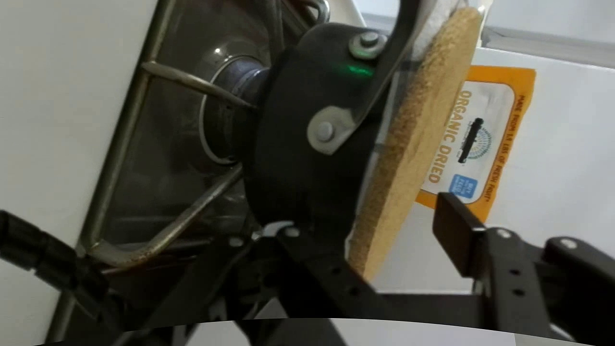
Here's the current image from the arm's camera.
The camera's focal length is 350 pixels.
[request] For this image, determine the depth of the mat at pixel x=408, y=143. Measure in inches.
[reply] About 5.9 inches
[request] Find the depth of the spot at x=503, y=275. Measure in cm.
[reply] About 9.3 centimetres
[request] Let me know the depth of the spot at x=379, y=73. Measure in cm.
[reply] About 16.1 centimetres
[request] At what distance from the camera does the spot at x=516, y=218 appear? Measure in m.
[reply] About 0.387 metres
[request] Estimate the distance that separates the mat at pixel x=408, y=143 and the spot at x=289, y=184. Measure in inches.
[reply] About 3.1 inches
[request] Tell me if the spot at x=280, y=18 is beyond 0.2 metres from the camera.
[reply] Yes
